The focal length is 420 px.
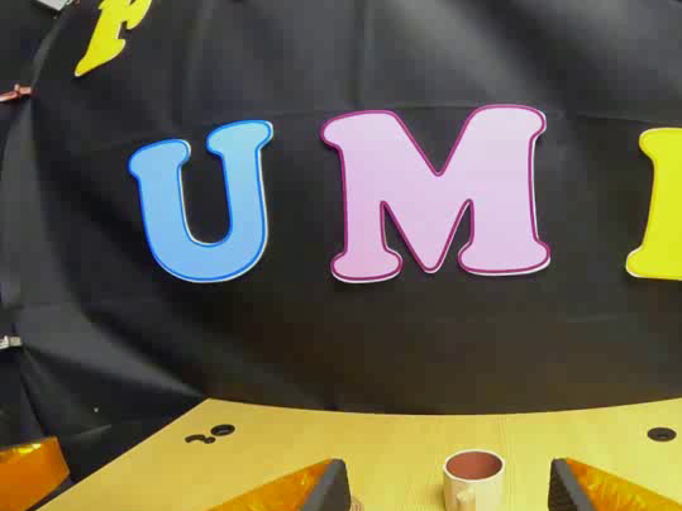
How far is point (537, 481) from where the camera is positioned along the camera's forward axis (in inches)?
17.03

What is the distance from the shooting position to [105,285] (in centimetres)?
82.4

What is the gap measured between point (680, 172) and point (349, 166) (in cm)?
54.4

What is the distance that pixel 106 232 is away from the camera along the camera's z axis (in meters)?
0.79

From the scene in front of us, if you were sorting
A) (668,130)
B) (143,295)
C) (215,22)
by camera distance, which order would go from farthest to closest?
1. (143,295)
2. (215,22)
3. (668,130)

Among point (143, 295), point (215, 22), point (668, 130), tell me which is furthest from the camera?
point (143, 295)

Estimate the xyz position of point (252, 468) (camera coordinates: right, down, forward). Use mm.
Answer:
(-172, 392, 588)

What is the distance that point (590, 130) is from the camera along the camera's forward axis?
519 millimetres

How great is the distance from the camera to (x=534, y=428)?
579 mm

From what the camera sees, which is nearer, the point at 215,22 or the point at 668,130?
the point at 668,130

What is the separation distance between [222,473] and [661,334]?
0.82 metres

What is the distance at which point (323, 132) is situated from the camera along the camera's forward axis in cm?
62.8

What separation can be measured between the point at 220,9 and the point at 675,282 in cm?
102.4

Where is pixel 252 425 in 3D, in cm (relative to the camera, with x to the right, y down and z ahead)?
(-20.1, 38.3, 75.9)

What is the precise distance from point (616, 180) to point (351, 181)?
42.3 centimetres

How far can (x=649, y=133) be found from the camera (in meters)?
0.48

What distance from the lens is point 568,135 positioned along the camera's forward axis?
0.53 meters

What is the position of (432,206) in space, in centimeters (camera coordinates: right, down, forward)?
(13.7, -8.6, 60.9)

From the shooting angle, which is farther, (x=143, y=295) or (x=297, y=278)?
(x=143, y=295)

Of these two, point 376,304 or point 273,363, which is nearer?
point 376,304

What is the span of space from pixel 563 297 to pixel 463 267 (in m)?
0.18

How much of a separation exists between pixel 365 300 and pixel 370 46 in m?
0.48

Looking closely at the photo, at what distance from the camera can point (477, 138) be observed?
57.1 cm
